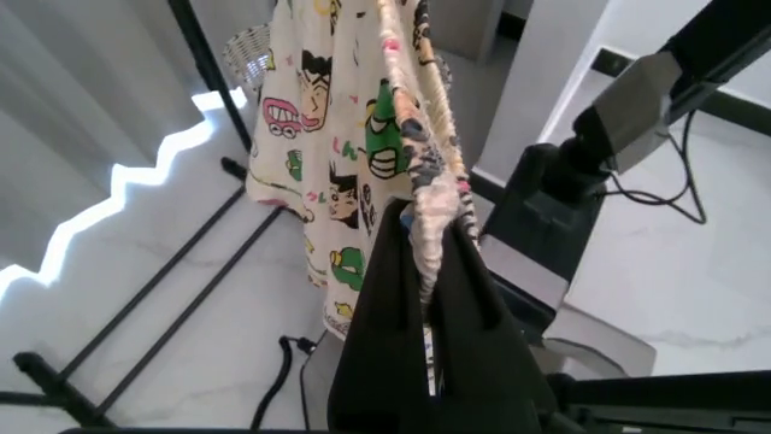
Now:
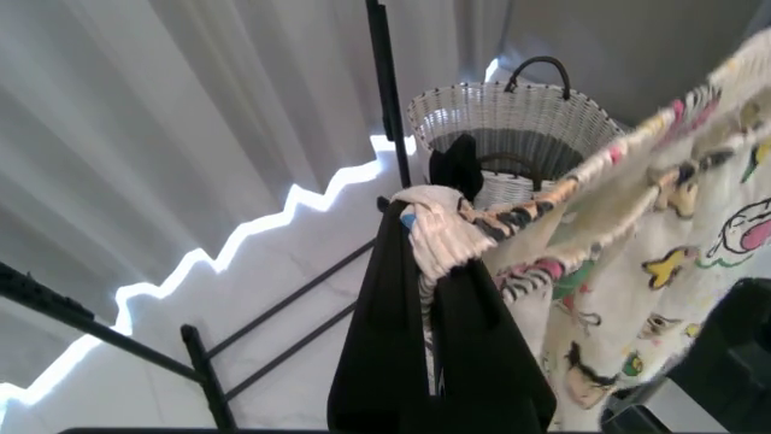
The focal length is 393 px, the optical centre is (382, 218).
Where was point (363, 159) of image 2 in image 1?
[189, 122]
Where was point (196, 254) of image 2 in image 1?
[11, 273]
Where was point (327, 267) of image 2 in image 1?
[182, 242]
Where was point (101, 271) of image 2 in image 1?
out of view
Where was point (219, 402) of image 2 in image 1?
[92, 417]
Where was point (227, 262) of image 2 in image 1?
[55, 270]
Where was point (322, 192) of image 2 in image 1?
[152, 165]
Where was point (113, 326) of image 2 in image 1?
out of view
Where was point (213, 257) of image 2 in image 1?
[35, 270]
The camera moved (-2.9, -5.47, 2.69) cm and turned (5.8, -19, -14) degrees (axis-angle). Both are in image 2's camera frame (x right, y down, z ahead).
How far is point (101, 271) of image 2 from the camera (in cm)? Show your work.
In image 1: out of view, so can't triangulate
Depth ≈ 110.3 cm
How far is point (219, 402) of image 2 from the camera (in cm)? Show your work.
In image 1: (92, 417)
Lens distortion: small
With the camera's turn undone = (92, 417) rotated by (-5.8, 19, 14) degrees = (214, 376)
Disparity in y = 376 - 402 = -26 px
Pixels from centre = 376 - 218 = 158 px
Depth = (focal length × move down - pixels from centre × move ahead) / disparity = (393 × (-5.47) - 158 × 2.69) / (-26) = (-2149.71 - 425.02) / (-26) = -2574.73 / (-26) = 99.0 cm
